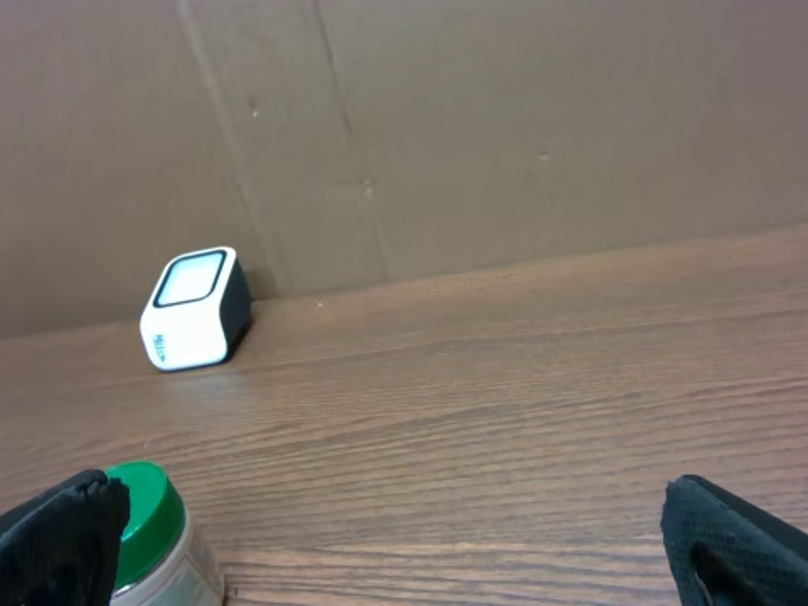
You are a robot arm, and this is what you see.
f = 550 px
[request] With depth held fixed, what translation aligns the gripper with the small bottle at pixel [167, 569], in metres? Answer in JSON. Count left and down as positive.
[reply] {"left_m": 0.112, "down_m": 0.151}
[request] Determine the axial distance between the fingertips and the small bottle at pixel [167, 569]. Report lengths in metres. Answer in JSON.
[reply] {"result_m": 0.107}
